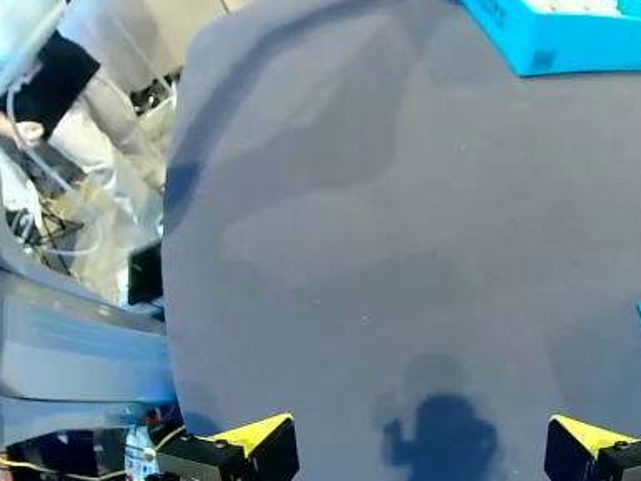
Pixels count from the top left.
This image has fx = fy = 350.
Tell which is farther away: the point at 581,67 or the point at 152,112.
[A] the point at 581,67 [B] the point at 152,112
B
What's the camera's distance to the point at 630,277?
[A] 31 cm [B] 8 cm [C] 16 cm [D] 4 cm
A
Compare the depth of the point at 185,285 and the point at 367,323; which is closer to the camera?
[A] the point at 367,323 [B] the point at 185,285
A
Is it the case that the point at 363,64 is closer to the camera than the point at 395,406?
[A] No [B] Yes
A
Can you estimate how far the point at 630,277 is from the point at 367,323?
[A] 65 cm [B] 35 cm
B
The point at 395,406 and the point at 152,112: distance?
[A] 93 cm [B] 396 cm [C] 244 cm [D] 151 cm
C
